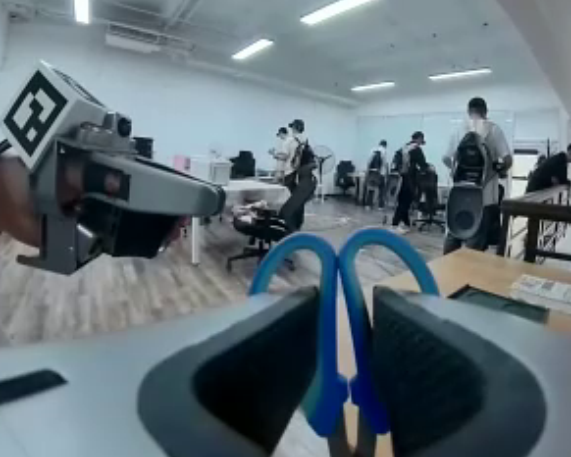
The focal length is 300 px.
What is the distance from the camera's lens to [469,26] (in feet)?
11.329

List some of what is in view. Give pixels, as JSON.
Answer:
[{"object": "scissors", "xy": [344, 324]}]

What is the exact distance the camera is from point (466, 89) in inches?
185.27

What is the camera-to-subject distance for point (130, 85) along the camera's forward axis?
4744 mm

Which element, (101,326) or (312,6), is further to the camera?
(312,6)

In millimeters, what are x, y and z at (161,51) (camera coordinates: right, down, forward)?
(-2485, -3154, 4869)

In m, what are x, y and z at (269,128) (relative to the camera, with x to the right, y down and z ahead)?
(-0.391, -2.164, 6.288)

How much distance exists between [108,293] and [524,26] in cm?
360.8

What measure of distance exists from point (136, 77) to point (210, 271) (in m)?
4.071

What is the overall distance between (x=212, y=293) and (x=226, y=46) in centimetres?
478.0

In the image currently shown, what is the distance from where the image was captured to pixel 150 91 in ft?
16.218

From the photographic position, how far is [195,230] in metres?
3.025

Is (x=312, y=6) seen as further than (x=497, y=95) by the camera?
No

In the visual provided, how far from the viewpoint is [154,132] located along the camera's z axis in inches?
202.56

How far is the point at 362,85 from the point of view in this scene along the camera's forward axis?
5.828 metres

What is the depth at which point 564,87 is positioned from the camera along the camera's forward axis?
83.37 inches

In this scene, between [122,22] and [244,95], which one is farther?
[244,95]

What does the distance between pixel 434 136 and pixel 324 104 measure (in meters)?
2.757
